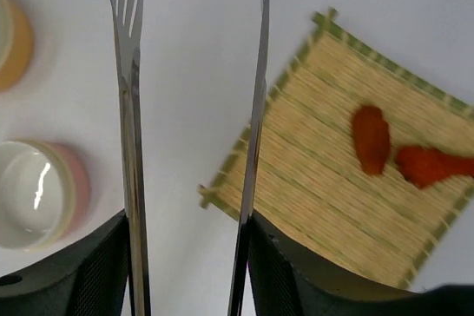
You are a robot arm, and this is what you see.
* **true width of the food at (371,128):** 3 cm.
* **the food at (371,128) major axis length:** 7 cm.
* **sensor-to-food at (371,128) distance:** 31 cm.
